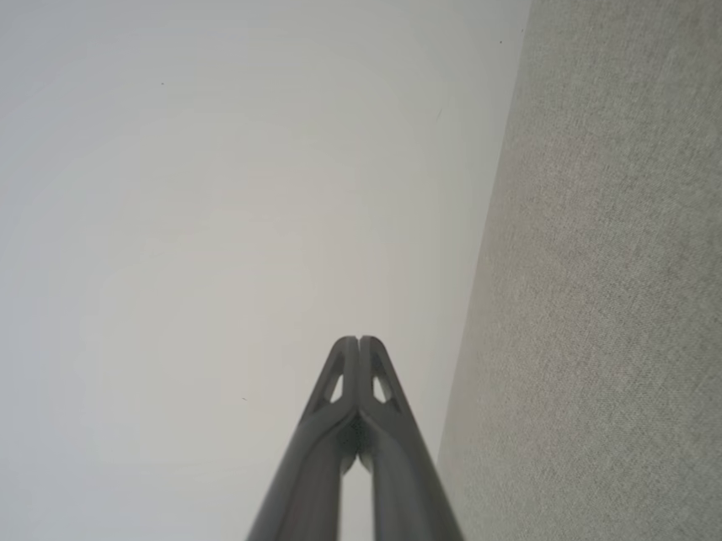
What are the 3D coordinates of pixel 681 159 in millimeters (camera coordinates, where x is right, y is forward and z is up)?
(113, 149, 39)

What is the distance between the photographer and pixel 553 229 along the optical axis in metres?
0.22

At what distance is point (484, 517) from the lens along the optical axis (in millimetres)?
299

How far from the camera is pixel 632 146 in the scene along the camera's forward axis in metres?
0.17

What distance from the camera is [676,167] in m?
0.15

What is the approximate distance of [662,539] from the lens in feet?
0.47

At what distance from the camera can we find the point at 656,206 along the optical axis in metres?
0.16

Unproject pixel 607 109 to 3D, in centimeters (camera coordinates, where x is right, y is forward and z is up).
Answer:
(10.4, 18.1, 6.8)

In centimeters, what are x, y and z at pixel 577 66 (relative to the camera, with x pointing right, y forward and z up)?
(10.2, 20.3, 9.6)

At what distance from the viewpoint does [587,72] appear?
0.19 m

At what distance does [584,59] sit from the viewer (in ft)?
0.65

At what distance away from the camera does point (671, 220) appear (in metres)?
0.15
